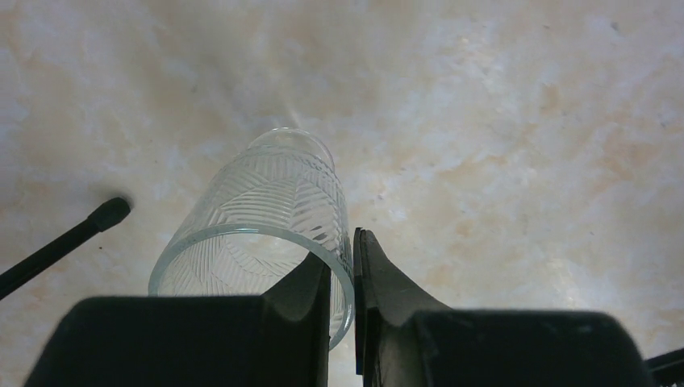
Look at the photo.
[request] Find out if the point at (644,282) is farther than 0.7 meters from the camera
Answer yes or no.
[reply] No
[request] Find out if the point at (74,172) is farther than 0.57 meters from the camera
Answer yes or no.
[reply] No
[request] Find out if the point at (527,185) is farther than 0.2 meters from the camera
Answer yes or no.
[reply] Yes
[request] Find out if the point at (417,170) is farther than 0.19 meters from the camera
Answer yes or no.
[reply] Yes
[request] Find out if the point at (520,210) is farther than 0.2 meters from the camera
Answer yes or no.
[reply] Yes
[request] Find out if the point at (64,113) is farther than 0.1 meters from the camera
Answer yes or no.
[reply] Yes
